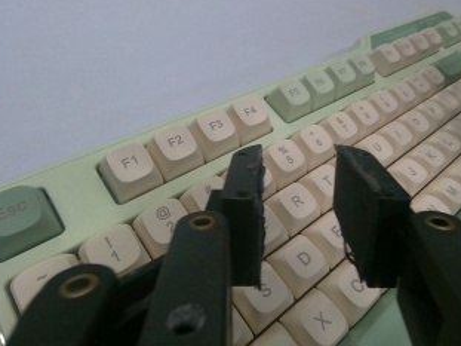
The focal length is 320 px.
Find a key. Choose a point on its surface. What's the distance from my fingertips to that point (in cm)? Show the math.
Where the fingertips would meet: at (295, 173), depth ~ 11.2 cm
Key: at (132, 177), depth ~ 11.5 cm
Ahead = object depth - fingertip depth = 11.5 - 11.2 = 0.3 cm
Right of the fingertips ~ -5.8 cm
Down from the fingertips ~ 0.1 cm
Distance = sqrt(ahead**2 + right**2 + down**2) = sqrt(0.3**2 + (-5.8)**2 + 0.1**2) = 5.8 cm
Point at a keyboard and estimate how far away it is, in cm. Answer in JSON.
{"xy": [387, 100], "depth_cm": 17.9}
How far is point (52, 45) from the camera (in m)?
0.203
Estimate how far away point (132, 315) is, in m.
0.062
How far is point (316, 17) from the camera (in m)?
0.297
